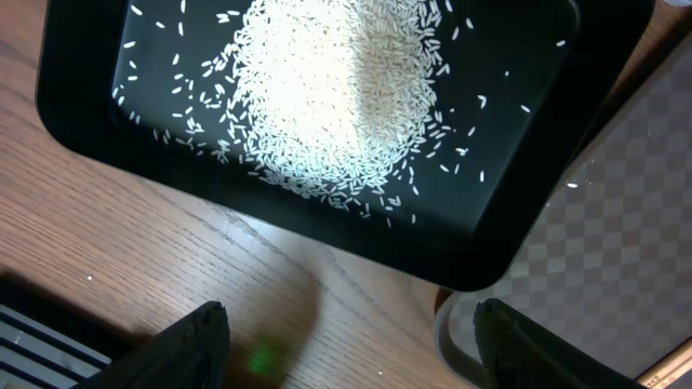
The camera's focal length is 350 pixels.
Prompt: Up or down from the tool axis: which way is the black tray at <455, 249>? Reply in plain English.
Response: To aim directly at the black tray at <455, 249>, the end effector must shift, in its own frame, down.

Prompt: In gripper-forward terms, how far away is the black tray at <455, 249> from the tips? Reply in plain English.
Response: The black tray at <455, 249> lies ahead of the gripper tips, along the gripper axis, by 0.127 meters.

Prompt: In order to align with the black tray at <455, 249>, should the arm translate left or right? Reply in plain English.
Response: For alignment with the black tray at <455, 249>, the direction of travel is right.

